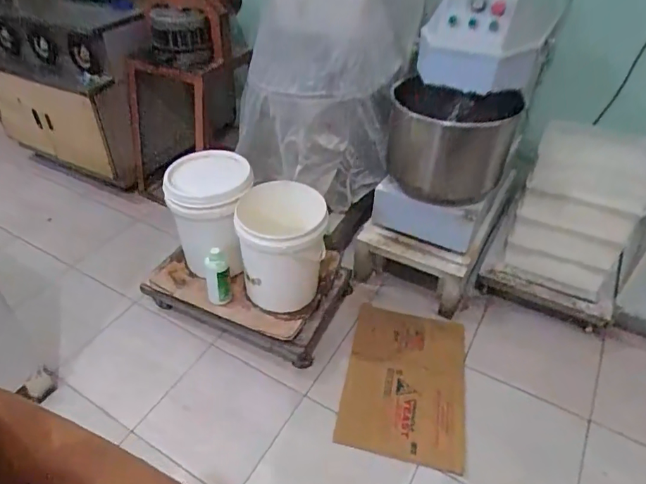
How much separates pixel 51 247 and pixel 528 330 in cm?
208.5

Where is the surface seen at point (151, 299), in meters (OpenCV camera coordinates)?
(-0.664, 0.223, 1.792)

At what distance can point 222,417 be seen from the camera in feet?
5.407

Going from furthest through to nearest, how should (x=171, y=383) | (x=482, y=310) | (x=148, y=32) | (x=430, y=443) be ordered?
(x=148, y=32) > (x=482, y=310) > (x=171, y=383) > (x=430, y=443)

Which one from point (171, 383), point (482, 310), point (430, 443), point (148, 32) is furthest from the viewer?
point (148, 32)

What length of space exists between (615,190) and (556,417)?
782 mm

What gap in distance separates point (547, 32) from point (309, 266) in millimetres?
1117

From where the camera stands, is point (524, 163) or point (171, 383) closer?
point (171, 383)

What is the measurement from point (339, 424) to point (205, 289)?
0.669m

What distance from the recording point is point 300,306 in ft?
5.588

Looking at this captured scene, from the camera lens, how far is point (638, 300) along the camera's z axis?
71.46 inches

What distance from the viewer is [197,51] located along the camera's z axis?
6.077ft

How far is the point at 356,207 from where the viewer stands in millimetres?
2094

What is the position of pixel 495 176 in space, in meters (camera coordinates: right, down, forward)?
(0.598, -0.228, 1.725)

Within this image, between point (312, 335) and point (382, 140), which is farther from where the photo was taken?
point (382, 140)

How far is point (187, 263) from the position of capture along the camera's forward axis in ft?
6.128

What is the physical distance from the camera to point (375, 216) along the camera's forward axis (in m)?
1.925

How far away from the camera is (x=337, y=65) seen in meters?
1.592

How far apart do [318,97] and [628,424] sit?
1.462 m

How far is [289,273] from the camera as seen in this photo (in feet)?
5.219

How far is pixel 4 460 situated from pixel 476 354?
1748mm

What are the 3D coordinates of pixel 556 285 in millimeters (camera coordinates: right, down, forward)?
(858, 164, 1848)

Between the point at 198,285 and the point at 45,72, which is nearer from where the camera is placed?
the point at 198,285
